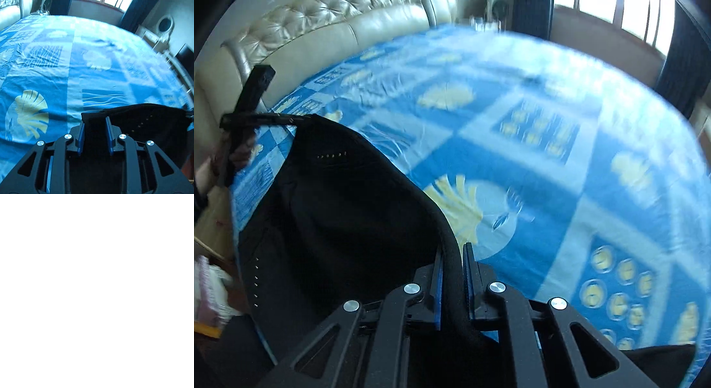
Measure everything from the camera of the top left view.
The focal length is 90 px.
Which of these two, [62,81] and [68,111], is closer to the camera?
[68,111]

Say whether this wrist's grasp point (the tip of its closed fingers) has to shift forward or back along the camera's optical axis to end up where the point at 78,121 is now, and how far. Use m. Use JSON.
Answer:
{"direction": "forward", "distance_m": 0.069}

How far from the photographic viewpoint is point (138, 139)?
19.1cm

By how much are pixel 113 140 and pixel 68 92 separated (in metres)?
0.184

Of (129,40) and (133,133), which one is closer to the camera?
(133,133)

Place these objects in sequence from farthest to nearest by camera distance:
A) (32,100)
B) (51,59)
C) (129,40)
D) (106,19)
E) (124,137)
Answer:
(106,19), (129,40), (51,59), (32,100), (124,137)

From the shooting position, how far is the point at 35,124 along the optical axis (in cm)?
15.9

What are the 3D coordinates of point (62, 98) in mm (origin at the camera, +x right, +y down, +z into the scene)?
(-86, 3, 216)

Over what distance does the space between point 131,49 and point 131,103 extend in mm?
521

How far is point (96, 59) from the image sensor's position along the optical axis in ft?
1.172

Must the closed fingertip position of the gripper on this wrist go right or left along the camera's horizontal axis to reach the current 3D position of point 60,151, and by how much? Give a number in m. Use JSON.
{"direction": "left", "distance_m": 0.026}

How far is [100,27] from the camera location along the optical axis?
2.359 ft

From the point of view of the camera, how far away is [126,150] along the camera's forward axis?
61 mm

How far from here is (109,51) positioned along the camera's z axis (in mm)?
437

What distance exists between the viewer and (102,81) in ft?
0.968

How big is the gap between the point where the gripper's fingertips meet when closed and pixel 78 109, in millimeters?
93

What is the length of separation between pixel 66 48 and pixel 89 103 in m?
0.276

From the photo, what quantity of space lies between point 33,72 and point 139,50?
81.2 cm

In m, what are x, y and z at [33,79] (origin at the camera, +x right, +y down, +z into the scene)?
(-0.182, -0.050, 0.213)

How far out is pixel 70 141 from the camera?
7.4 cm

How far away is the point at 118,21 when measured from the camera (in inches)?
79.04

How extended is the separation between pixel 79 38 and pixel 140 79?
386 millimetres

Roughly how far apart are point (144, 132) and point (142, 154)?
16.4cm

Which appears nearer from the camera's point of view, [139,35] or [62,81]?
[62,81]

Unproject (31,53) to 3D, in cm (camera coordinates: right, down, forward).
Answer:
(-25.7, -17.2, 26.6)

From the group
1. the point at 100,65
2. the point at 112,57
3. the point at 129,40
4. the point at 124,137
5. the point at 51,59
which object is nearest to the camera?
the point at 124,137

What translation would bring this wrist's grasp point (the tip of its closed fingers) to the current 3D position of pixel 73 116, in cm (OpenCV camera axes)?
(-5.2, 0.9, 7.1)
